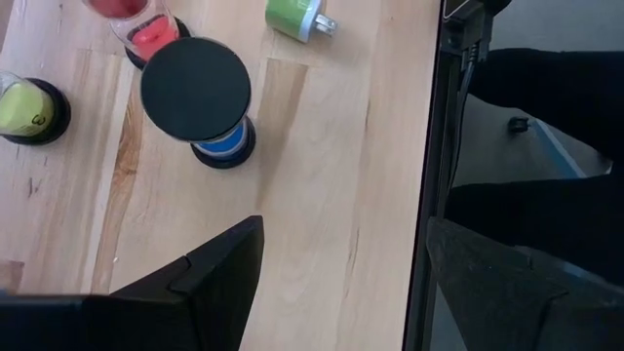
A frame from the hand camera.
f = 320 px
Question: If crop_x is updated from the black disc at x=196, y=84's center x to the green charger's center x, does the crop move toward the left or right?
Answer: Right

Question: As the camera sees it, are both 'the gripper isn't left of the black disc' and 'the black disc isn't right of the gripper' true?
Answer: Yes

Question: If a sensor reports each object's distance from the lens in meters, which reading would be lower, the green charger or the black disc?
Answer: The black disc

